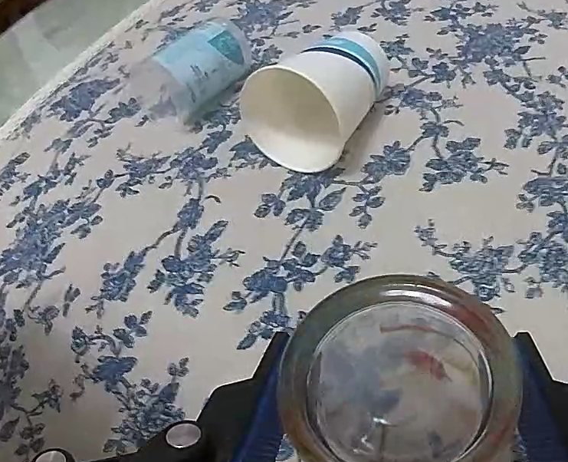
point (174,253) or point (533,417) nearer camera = point (533,417)
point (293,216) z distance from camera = 0.267 metres
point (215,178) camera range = 0.302 metres
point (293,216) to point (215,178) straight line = 0.066 metres
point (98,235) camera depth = 0.293 metres
